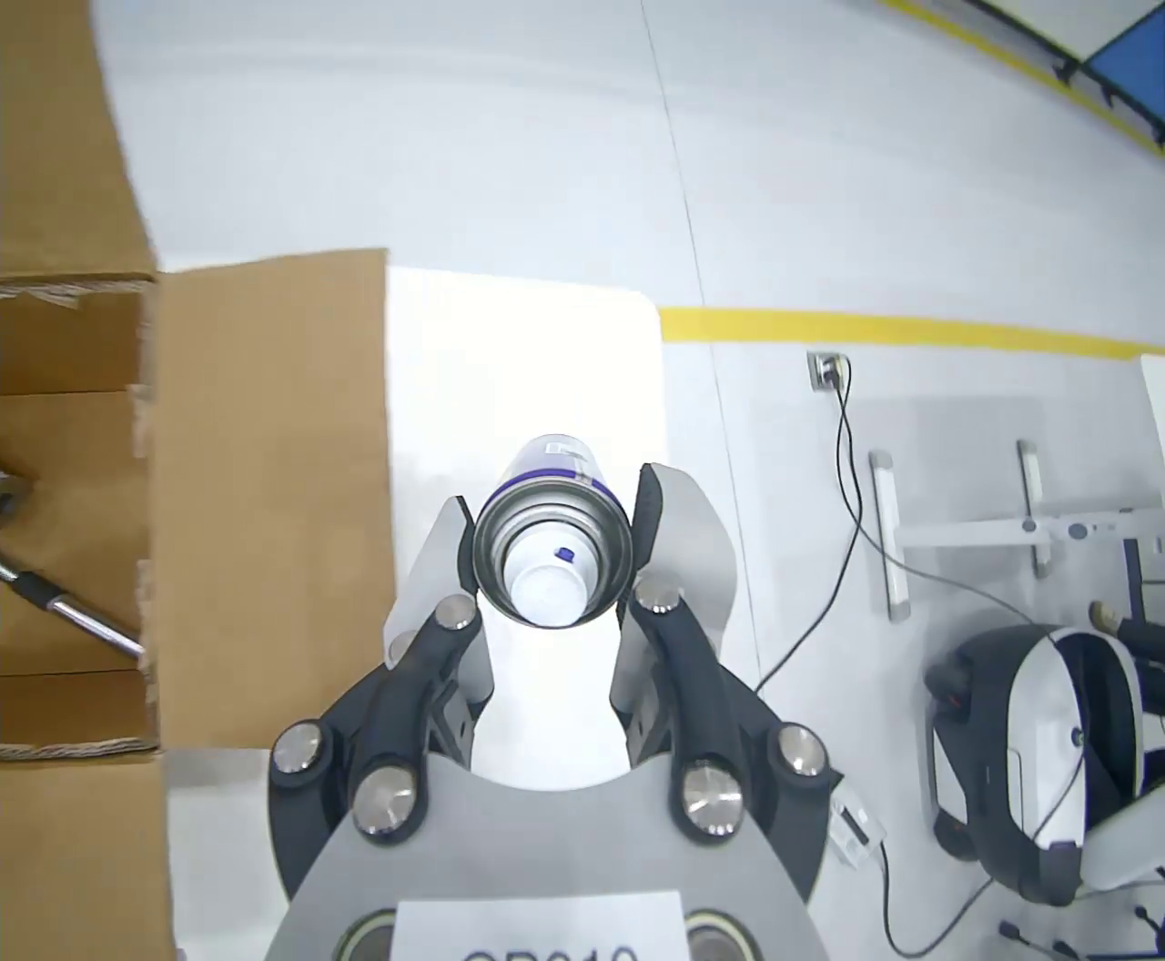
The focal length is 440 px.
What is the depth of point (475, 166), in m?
1.110
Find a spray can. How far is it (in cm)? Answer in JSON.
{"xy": [552, 541], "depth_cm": 9.9}
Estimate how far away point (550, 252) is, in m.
1.125
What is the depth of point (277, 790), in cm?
6.8
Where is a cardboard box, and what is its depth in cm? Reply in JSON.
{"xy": [196, 431], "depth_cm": 20.7}
